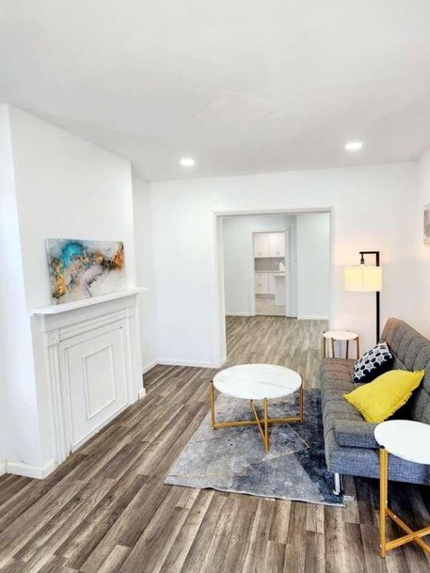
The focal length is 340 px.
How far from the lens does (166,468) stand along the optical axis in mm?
2469

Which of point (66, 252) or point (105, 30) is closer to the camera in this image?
point (105, 30)

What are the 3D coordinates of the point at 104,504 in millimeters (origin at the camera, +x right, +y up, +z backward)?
(-675, -1356, -2147)

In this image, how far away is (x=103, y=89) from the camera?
208cm

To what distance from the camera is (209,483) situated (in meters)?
2.25

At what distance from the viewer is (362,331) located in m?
4.05

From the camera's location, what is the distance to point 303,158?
3.54 meters

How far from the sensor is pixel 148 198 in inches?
182

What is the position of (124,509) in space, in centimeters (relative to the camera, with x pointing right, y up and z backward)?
(-54, -135, -209)

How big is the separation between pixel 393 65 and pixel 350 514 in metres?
2.51

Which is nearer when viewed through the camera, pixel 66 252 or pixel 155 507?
pixel 155 507

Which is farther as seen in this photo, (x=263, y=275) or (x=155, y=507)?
(x=263, y=275)

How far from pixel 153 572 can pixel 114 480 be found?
825 millimetres

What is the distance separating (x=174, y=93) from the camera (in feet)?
6.92

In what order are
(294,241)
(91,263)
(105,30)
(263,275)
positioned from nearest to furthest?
(105,30) < (91,263) < (294,241) < (263,275)

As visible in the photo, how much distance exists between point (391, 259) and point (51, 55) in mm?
3636

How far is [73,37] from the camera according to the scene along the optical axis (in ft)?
5.18

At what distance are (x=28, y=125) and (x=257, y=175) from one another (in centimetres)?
253

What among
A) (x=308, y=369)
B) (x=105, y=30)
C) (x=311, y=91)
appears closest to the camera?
(x=105, y=30)

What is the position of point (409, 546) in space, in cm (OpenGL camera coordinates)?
(101, -134, -168)

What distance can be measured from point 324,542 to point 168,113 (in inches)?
110

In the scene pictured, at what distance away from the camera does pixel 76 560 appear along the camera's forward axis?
1.77 meters

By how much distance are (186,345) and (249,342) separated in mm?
1482
